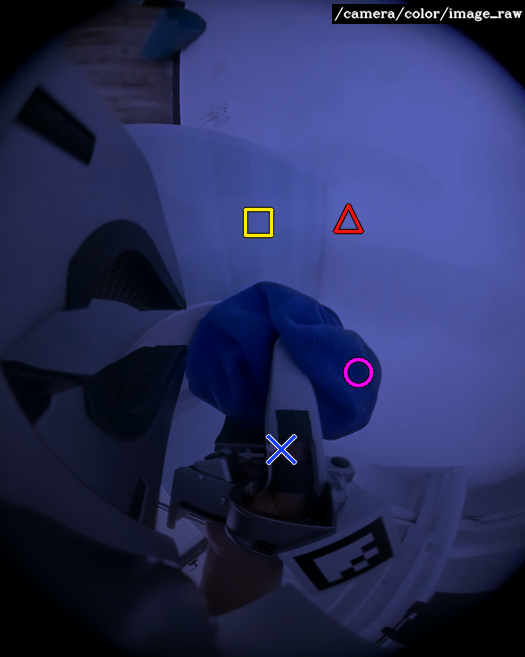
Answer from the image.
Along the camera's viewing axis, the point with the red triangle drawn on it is 320 millimetres out.
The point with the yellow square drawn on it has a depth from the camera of 186 millimetres.
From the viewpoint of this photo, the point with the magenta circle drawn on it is 108 millimetres away.
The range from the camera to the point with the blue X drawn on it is 99 millimetres.
